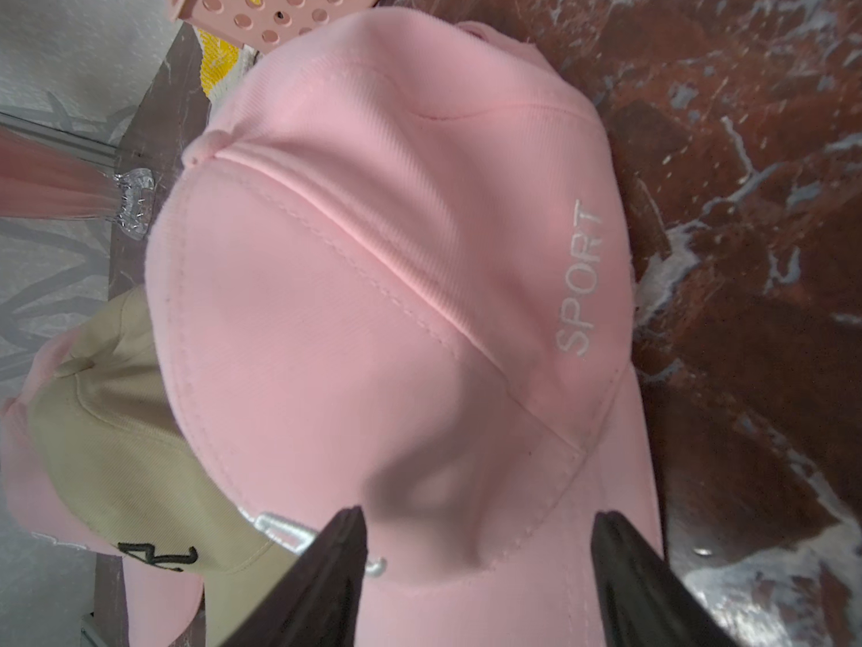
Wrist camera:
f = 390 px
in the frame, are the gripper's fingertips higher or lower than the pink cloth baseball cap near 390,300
lower
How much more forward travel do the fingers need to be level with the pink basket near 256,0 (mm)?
206 mm
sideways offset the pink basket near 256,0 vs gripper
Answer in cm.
12.7 cm to the left
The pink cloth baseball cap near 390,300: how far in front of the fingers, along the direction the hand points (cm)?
2.4 cm
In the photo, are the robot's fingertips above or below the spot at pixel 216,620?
above
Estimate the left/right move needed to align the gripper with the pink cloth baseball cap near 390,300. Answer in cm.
2.2 cm to the left
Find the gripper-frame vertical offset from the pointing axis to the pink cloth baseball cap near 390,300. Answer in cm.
4.6 cm up
